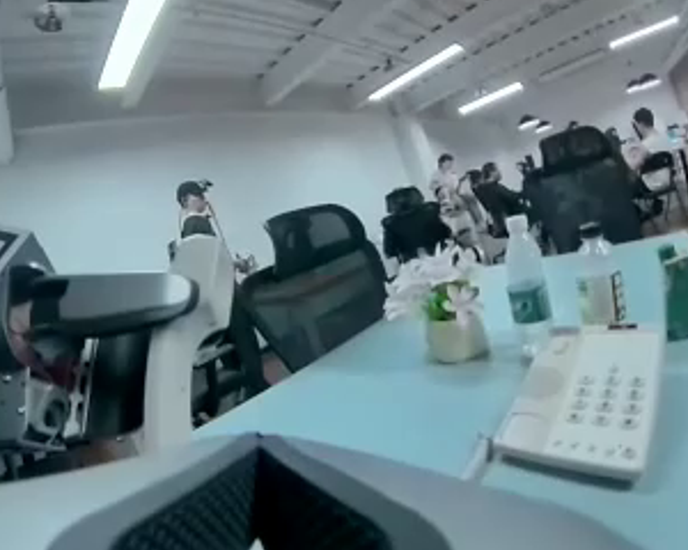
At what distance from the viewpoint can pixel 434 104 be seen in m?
5.078

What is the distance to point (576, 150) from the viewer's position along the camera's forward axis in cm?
135.7

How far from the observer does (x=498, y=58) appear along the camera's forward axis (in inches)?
174.47

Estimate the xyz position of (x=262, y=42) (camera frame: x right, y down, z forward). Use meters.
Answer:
(-0.704, -2.265, 2.883)

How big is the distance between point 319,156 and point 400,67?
4.901 ft

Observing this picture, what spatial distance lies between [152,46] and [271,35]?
4.315 ft

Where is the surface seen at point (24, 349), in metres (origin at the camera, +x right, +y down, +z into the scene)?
(-0.178, 0.046, 0.143)

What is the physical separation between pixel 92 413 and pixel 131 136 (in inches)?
126.74

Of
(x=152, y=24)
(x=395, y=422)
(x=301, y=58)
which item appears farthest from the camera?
(x=301, y=58)

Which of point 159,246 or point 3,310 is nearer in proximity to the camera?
point 3,310

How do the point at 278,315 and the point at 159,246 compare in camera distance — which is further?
the point at 159,246

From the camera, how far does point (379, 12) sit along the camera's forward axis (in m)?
2.549

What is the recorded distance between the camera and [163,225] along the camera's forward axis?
8.972 ft

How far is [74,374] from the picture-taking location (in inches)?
7.16

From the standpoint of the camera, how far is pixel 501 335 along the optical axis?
67.9 centimetres

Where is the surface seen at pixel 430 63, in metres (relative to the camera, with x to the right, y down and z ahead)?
(1.038, -2.316, 3.520)

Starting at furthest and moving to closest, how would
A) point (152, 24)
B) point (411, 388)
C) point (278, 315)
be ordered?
point (152, 24) > point (278, 315) > point (411, 388)

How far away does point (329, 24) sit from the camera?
9.201ft

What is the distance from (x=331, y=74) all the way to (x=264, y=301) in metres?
3.914

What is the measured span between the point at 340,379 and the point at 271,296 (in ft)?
0.920

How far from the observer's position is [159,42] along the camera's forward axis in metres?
1.912

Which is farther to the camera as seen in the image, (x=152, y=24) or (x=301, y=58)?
(x=301, y=58)

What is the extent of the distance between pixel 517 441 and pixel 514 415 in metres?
0.038
